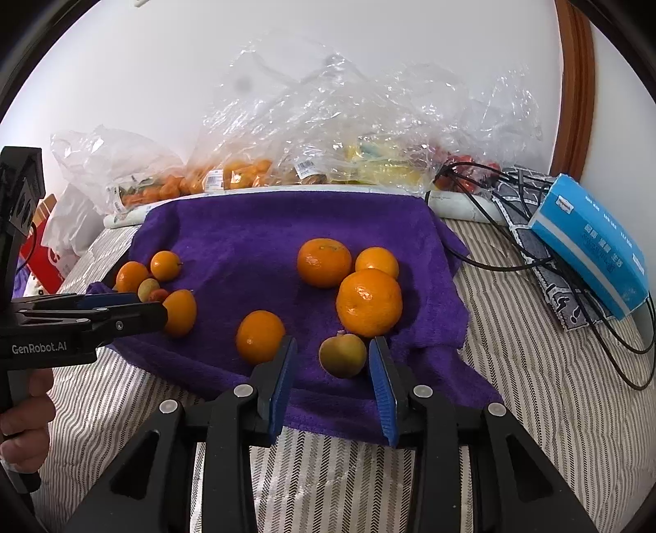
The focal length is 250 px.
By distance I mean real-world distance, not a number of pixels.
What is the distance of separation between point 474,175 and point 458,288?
0.519 feet

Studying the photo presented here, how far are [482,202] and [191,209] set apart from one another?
1.184 feet

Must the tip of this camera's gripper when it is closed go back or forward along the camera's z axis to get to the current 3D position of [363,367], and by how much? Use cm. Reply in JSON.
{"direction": "forward", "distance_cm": 1.9}

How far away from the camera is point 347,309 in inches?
5.97

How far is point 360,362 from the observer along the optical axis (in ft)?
0.46

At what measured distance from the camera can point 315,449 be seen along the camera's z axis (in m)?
0.12

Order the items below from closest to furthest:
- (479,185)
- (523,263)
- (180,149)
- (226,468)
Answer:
(226,468) → (523,263) → (479,185) → (180,149)

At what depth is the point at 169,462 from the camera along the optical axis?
0.04 m

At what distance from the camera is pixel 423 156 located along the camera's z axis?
0.22 meters

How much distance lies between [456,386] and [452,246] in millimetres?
147

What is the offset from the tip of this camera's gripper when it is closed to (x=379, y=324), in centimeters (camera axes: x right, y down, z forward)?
(2.6, -1.0, 1.5)

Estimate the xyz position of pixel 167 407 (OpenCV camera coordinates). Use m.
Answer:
(-0.055, 0.042, 0.062)

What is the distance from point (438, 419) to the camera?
6.2cm

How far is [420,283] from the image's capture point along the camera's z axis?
0.17 meters

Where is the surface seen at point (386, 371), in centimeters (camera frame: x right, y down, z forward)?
(2.0, 3.5, 9.1)

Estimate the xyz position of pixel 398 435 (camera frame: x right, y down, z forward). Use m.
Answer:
(0.020, 0.047, 0.064)

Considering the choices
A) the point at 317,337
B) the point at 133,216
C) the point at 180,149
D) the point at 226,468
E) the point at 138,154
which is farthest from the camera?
the point at 180,149

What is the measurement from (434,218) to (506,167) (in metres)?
0.28

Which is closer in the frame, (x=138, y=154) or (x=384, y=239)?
(x=384, y=239)

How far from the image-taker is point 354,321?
0.485 feet

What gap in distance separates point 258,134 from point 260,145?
0.062 feet

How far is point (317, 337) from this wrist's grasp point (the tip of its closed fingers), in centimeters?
4.4

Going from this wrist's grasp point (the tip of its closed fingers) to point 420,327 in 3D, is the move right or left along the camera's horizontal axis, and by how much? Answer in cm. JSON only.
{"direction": "right", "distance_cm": 5.1}

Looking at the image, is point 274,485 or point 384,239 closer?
point 274,485

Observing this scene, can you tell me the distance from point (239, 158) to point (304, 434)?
37.8 centimetres

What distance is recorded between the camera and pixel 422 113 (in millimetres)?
252

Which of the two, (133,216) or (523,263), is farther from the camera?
(133,216)
